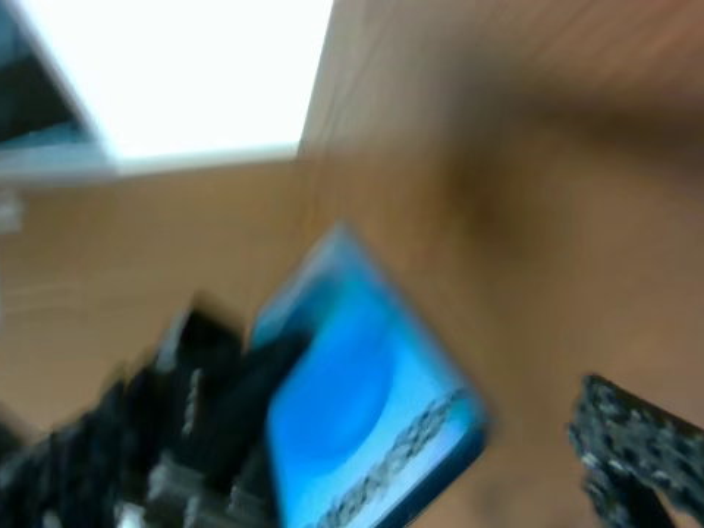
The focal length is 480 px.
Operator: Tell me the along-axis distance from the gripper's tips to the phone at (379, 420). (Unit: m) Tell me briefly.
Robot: About 0.049 meters.
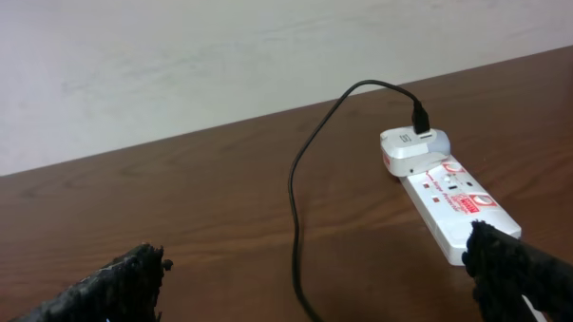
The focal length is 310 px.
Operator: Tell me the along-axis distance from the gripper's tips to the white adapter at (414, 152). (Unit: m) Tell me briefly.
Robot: About 0.226 meters.
